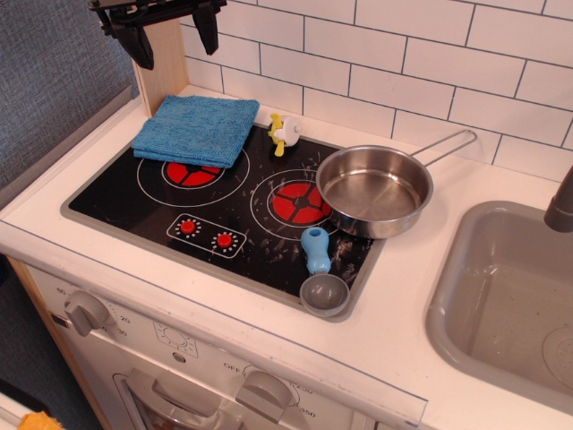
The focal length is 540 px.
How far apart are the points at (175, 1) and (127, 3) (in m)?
0.040
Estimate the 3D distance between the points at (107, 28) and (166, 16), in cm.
4.8
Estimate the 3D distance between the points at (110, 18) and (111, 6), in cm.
1.4
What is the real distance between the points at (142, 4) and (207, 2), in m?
0.049
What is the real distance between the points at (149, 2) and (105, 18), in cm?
4.3
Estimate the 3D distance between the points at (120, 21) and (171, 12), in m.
0.040
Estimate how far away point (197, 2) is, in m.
0.422
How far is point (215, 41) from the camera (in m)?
0.452
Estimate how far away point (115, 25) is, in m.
0.423
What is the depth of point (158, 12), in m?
0.428
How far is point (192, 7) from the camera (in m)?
0.430
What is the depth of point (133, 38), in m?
0.433
